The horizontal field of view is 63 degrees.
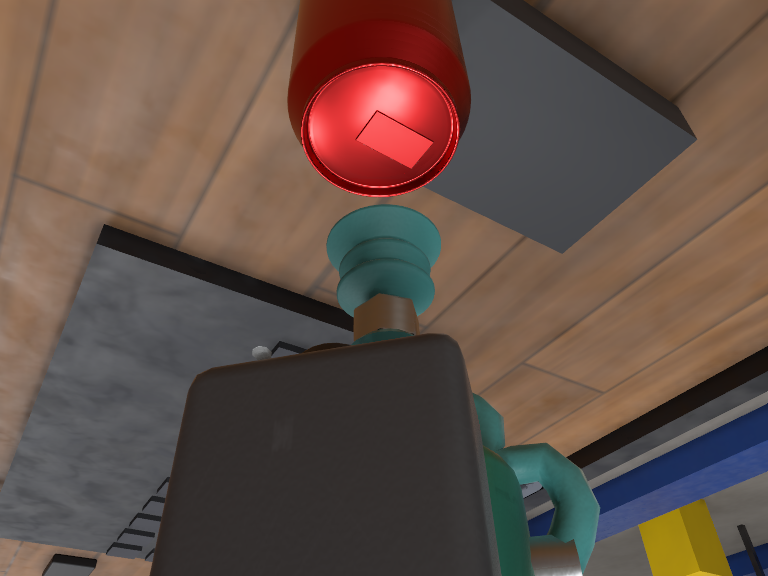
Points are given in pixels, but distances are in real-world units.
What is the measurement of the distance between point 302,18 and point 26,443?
20.69 inches

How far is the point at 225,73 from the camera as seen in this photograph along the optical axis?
0.323 metres

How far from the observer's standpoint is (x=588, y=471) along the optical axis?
2.158 ft

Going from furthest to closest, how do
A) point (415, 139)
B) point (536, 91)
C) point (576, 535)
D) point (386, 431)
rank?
point (536, 91)
point (415, 139)
point (576, 535)
point (386, 431)

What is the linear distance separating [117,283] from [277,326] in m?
0.113

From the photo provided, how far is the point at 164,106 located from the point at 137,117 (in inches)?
0.70

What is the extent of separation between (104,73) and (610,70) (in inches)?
10.17

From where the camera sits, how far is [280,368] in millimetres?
68

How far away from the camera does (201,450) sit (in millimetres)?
64

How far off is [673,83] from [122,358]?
0.422 meters

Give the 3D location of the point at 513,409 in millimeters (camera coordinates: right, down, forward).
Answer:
(124, 116, 594)

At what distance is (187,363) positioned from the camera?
1.607 feet

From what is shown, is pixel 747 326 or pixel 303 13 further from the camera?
pixel 747 326

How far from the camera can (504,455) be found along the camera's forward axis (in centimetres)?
9.6

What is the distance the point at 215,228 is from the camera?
0.406m

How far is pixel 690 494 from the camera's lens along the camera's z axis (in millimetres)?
2789

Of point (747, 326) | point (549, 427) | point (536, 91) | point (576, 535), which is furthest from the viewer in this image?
point (549, 427)

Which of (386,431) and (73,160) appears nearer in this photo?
(386,431)

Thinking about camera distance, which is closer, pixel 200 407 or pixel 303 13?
pixel 200 407

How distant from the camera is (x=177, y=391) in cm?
52.0

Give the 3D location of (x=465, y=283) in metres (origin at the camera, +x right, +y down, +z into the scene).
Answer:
(0.060, -0.003, 0.454)

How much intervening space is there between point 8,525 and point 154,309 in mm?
486

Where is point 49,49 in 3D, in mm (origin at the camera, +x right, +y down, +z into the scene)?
(-167, -119, 310)
